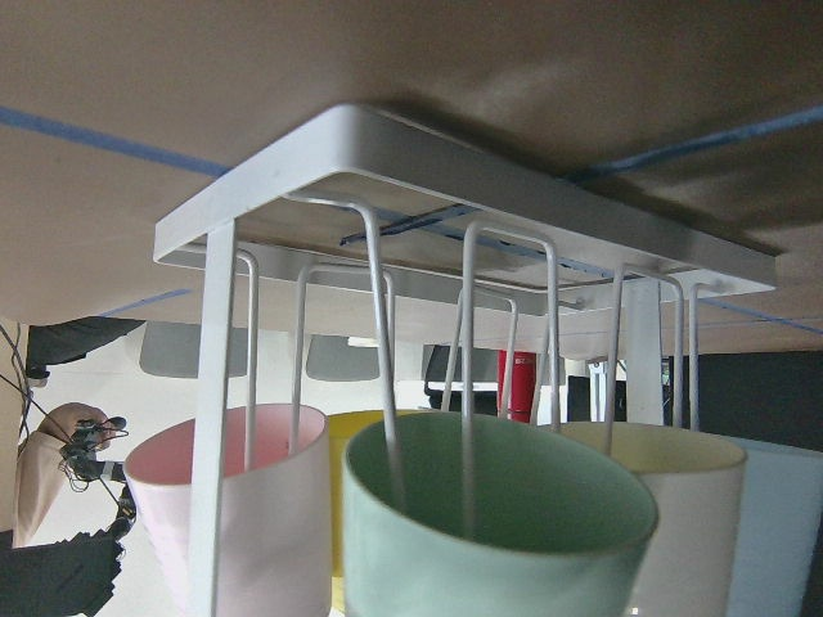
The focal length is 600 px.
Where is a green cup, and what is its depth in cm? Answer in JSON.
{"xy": [558, 519], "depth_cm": 17.9}
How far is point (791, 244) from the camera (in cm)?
24.0
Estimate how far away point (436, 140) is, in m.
0.139
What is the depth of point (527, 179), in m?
0.161
